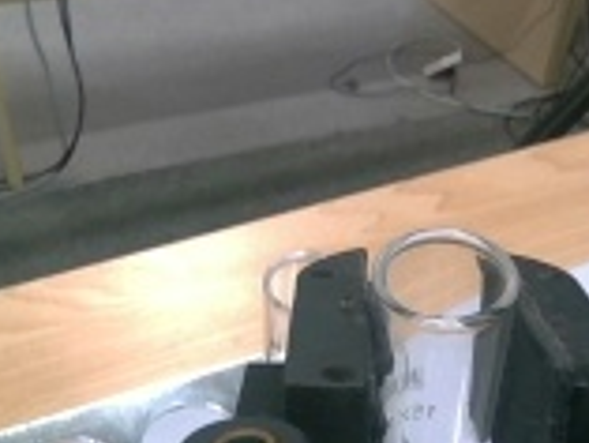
camera depth of the point at [519, 429] ... 0.09 meters
farther object (the point at [286, 197] | the point at [226, 396]) ... the point at [286, 197]
depth reading for the point at [185, 28] ... 2.11 meters
sensor-to-point at [500, 46] distance ... 1.98 meters
the point at [519, 245] depth (from camera) ... 0.36 meters
Euclidean distance the point at [500, 46] to the point at [519, 429] ... 2.00 meters
camera depth of the point at [144, 24] ... 2.11 meters
